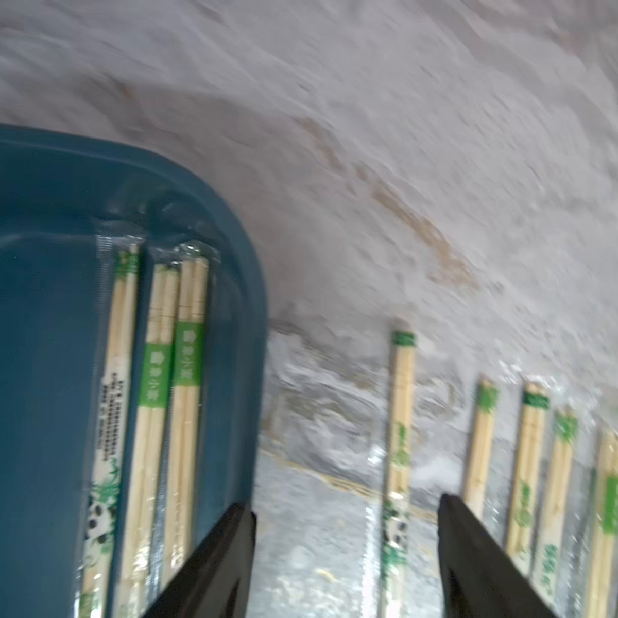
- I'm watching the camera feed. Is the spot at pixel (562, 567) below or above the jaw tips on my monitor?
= Below
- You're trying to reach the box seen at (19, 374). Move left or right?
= left
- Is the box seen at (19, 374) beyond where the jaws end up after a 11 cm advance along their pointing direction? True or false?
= False
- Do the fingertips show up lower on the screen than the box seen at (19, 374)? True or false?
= True
